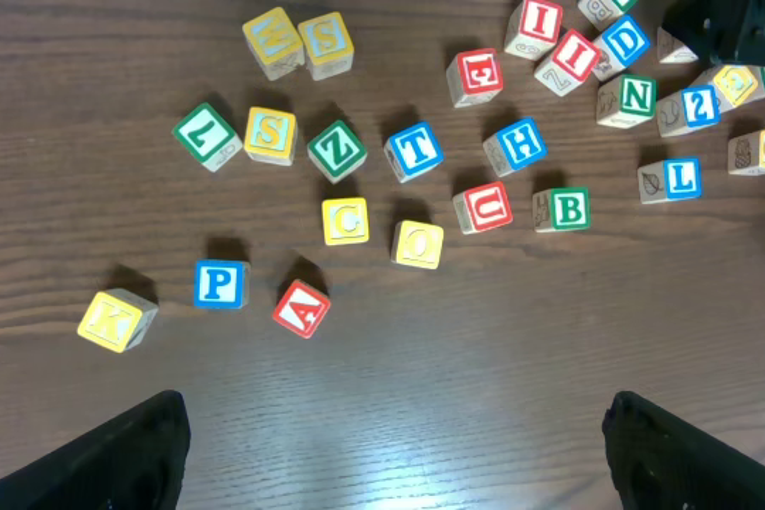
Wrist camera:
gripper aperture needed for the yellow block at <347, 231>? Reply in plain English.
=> Side to side, the width of the yellow block at <347, 231> is about 0.031 meters.
